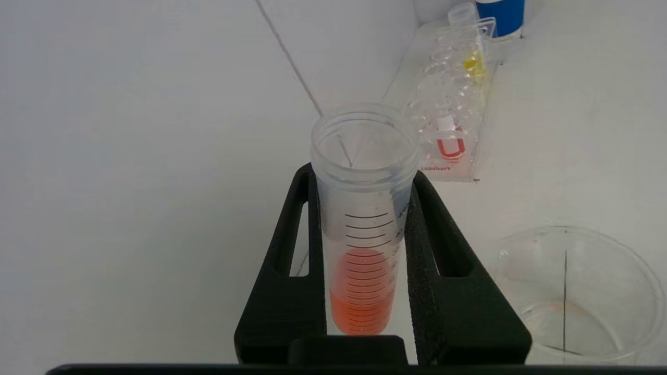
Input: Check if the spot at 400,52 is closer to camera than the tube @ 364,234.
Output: no
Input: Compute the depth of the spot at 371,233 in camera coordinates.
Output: approximately 5 inches
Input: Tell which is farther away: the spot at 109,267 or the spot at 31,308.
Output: the spot at 109,267
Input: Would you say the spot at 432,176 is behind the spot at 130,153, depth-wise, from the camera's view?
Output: yes
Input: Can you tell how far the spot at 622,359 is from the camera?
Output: approximately 9 inches
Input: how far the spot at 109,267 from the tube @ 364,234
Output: approximately 9 inches
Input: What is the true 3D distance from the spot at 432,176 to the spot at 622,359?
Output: approximately 9 inches
